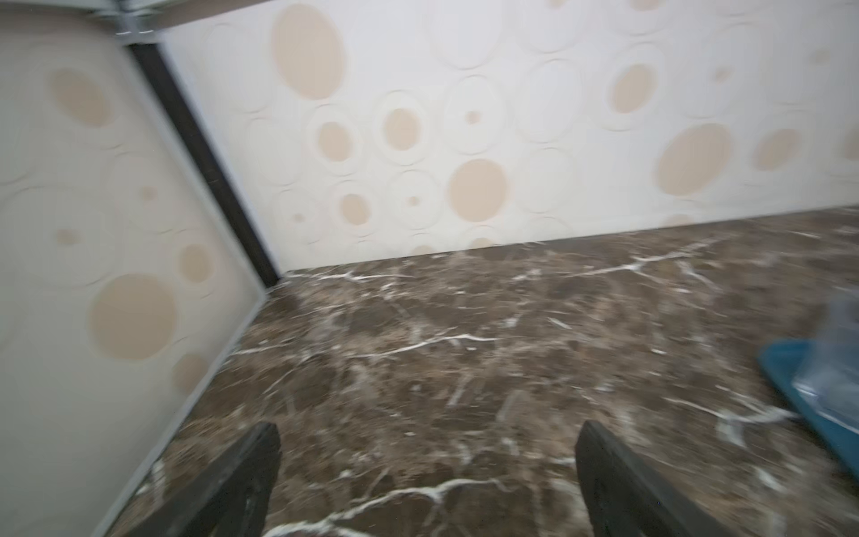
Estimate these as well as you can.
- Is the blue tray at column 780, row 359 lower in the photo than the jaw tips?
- No.
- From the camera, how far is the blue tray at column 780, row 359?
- 30.1 cm from the camera.
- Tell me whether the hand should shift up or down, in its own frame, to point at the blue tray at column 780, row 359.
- It's down in the gripper's frame.
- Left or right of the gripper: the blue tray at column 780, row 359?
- The answer is right.
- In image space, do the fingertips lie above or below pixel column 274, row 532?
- In the image, the fingertips are above pixel column 274, row 532.
